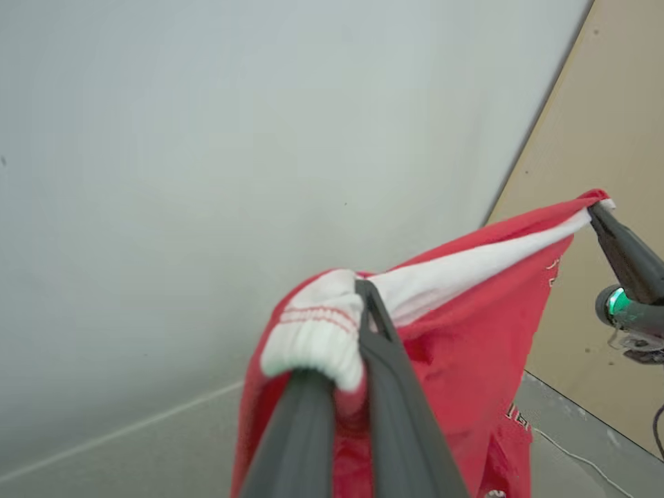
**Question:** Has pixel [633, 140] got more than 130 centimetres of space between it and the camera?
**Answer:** No.

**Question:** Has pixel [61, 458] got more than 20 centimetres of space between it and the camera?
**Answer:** Yes.

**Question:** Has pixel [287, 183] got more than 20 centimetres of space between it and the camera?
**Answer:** Yes.

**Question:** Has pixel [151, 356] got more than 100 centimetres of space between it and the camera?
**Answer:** No.

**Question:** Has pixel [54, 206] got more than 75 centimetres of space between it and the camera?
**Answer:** No.

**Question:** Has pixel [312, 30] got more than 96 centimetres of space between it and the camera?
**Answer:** No.

